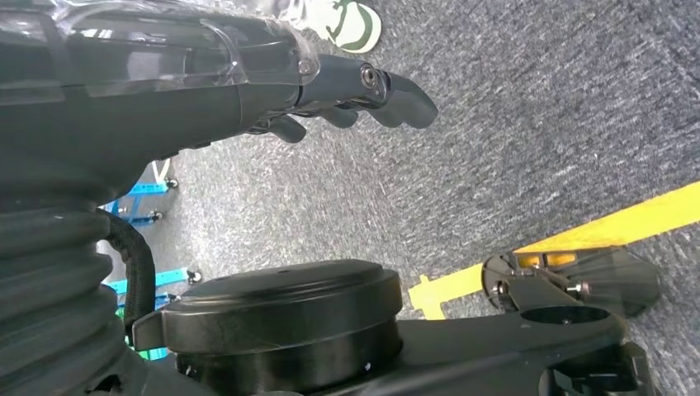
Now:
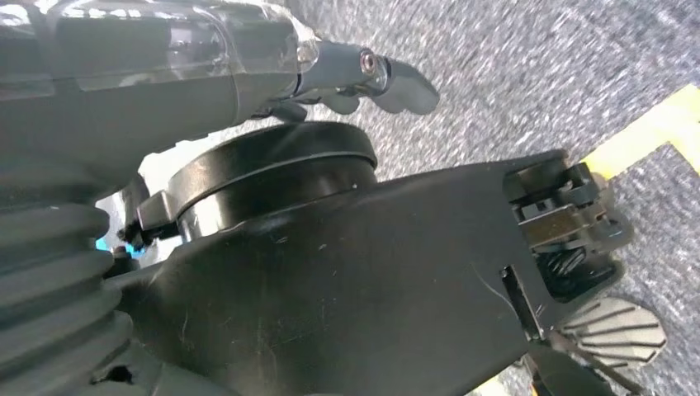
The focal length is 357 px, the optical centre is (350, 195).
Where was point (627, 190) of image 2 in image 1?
[665, 253]
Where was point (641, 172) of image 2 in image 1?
[687, 238]
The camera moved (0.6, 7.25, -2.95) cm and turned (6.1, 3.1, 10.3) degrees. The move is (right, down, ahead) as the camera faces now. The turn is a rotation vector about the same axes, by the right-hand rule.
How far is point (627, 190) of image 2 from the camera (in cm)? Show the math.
Same point in image 1: (665, 253)
Lens distortion: small
With the camera's turn undone = (665, 253) rotated by (-6.1, -3.1, -10.3) degrees = (645, 235)
Parallax in y = 235 - 190 = 45 px
Pixels from centre = 235 - 195 = 40 px
Depth = (focal length * move down - pixels from centre * move ahead) / parallax = (357 * 7.25 - 40 * (-2.95)) / 45 = (2588.25 - (-118)) / 45 = 2706.25 / 45 = 60.1 cm
